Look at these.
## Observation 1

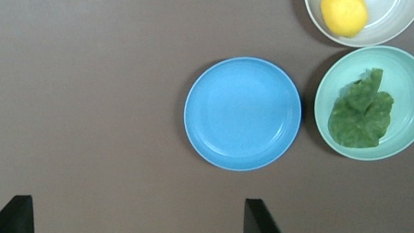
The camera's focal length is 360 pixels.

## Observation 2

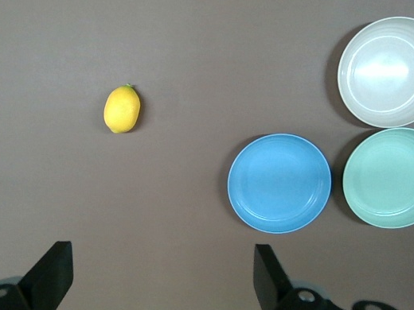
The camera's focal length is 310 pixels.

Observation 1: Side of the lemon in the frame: right.
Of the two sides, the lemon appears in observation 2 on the left.
